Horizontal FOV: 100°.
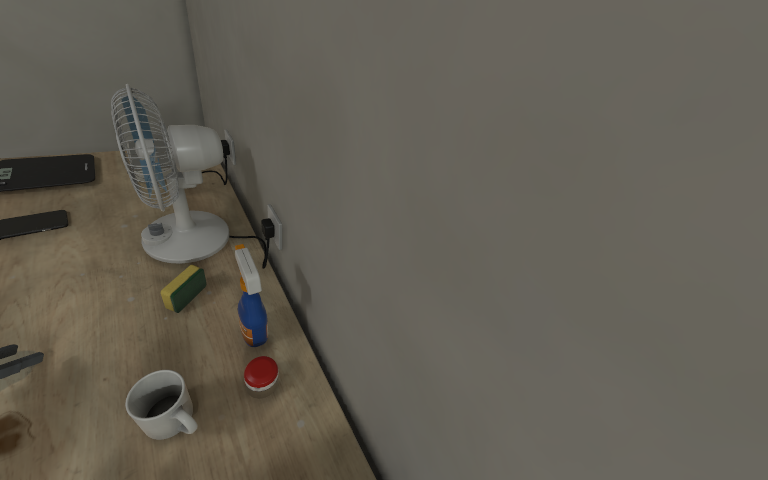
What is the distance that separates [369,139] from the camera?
37.4cm

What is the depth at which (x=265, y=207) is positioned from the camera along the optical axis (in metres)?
0.85

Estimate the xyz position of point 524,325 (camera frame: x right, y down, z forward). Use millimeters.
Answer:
(110, 67, 253)

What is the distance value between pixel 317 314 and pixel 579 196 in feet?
1.93

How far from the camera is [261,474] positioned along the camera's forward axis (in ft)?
1.79

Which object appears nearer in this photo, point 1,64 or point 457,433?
point 457,433

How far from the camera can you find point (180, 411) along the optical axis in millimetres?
515

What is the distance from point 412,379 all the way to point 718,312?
323 mm

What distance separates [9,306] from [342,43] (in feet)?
2.82

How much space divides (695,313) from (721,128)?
0.09 m

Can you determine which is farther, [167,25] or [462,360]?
[167,25]

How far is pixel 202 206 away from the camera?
1.01 meters

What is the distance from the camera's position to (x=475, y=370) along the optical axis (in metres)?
0.31

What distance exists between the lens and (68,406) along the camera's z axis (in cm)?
56.0

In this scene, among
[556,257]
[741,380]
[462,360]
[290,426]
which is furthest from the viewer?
[290,426]

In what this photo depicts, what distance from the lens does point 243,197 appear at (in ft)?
3.51

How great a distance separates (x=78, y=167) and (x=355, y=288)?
1073 millimetres

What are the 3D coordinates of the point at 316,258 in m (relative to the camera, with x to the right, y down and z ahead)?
(-0.129, 0.035, 0.615)

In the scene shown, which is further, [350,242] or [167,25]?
[167,25]

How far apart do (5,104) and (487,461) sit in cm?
167.0

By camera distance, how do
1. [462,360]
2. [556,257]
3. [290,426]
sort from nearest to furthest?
[556,257] → [462,360] → [290,426]

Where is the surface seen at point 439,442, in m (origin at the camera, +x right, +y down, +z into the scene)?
(0.068, 0.249, 0.398)

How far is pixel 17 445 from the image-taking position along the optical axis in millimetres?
510
